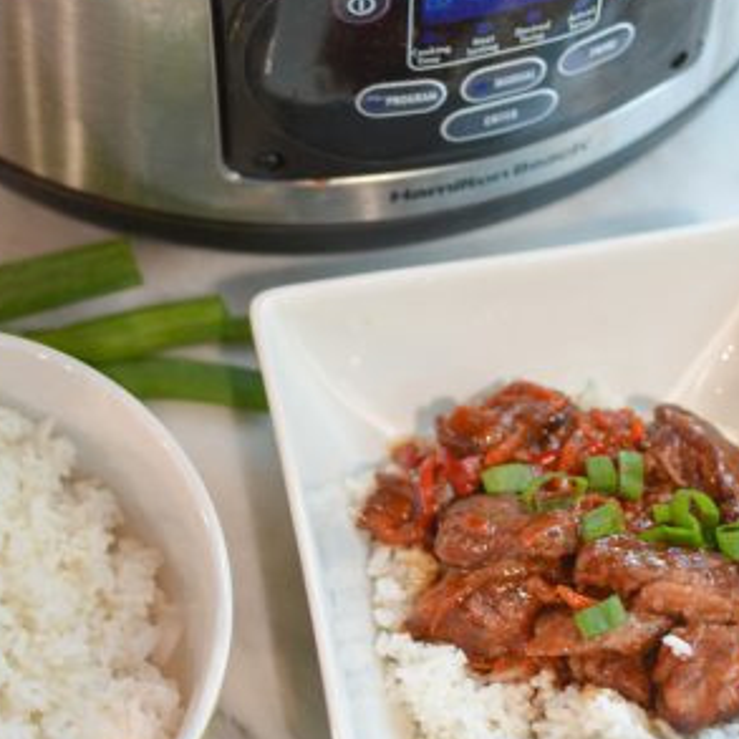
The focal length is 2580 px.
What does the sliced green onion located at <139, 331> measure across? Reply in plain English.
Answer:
Around 15 mm, I'd say.
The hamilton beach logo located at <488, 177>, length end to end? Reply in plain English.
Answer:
I'd say 61 mm.
